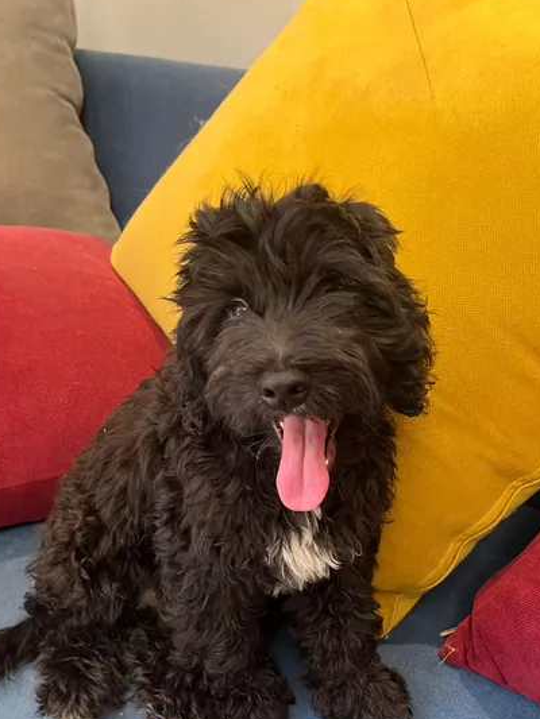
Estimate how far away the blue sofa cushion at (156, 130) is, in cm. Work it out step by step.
Endpoints: (122, 55), (122, 228)
Real size: about 19.5 cm
Size in the image = 228 - 55 = 173 px
Focal length: about 820 px
Depth = focal length * real size / size in the image = 820 * 19.5 / 173 = 92.4 cm
